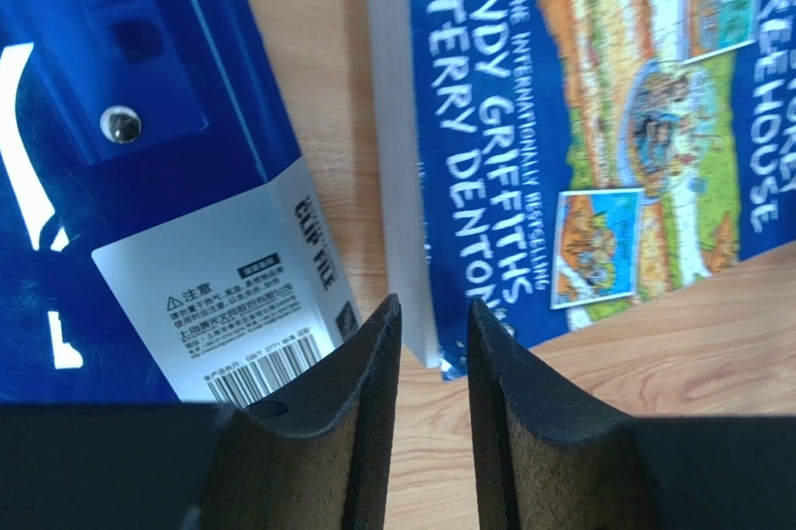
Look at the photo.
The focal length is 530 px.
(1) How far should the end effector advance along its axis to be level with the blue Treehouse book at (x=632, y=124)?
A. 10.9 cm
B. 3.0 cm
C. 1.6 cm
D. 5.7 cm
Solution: D
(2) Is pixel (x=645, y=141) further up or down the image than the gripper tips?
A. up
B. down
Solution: A
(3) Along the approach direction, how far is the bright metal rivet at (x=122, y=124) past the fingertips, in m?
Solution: 0.010 m
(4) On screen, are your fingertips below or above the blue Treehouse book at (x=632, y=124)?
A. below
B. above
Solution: A
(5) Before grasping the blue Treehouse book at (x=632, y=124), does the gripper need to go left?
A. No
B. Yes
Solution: A
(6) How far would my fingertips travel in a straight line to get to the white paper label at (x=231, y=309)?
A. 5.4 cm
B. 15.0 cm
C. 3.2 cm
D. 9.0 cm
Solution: A
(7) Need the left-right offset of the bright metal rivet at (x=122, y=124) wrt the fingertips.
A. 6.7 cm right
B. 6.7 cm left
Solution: B
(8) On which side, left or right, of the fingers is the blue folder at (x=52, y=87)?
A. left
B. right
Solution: A
